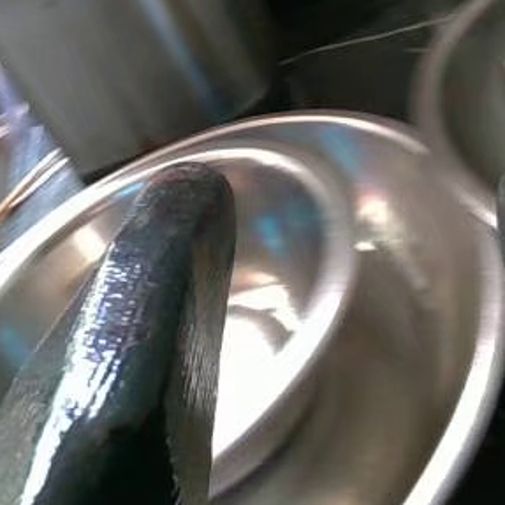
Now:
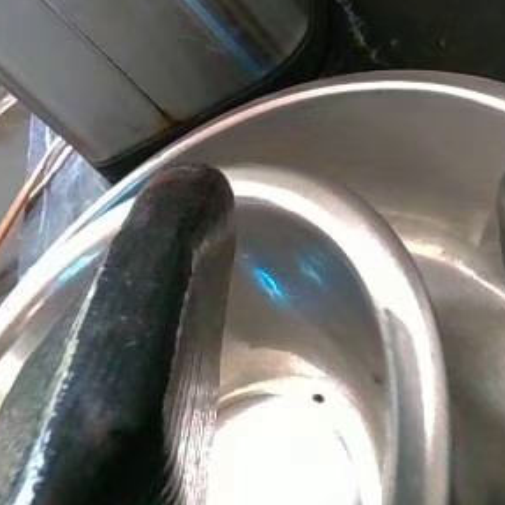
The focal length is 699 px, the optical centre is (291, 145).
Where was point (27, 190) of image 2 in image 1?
[8, 201]
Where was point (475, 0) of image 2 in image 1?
[386, 90]
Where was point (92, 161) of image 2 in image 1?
[80, 171]
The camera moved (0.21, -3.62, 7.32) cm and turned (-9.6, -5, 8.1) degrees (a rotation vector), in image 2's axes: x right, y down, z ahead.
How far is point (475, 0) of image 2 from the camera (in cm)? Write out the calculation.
Match in image 1: (386, 90)
Lens distortion: small
Without the rotation = (386, 90) rotated by (9.6, 5, -8.1) degrees = (435, -50)
Shift in y = -50 - 0 = -50 px
Pixels from centre = -50 - 145 = -195 px
Depth = (focal length * move down - pixels from centre * move ahead) / shift = (699 * (-3.62) - (-195) * 7.32) / (-50) = (-2530.38 - (-1427.4)) / (-50) = -1102.98 / (-50) = 22.1 cm
